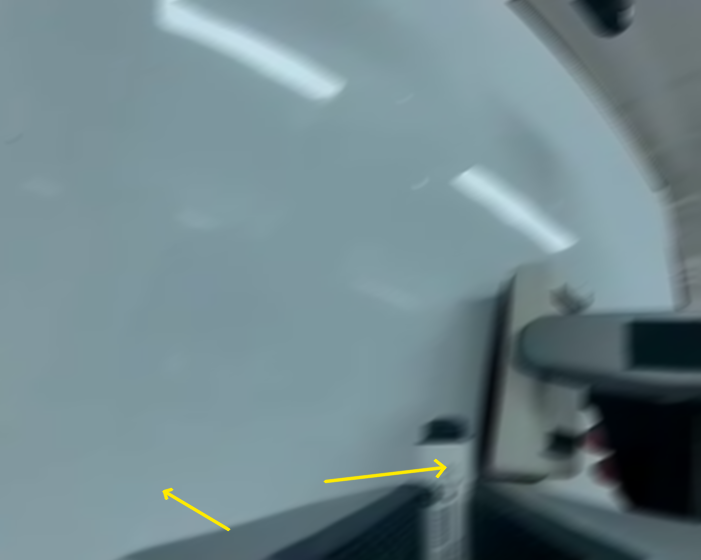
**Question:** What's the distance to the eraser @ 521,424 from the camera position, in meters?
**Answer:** 0.120

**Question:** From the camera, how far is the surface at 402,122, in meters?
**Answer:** 0.193

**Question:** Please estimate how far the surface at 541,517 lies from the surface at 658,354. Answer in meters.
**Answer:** 0.071

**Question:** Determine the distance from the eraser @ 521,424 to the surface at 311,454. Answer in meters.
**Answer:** 0.091

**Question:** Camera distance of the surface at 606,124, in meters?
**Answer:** 0.432

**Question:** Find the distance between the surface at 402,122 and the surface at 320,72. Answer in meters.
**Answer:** 0.057

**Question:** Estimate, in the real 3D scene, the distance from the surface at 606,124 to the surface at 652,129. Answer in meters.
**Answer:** 2.567

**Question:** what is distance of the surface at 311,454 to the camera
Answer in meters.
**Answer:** 0.122

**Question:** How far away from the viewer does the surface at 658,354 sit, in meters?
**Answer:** 0.078

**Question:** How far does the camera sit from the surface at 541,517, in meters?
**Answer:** 0.060

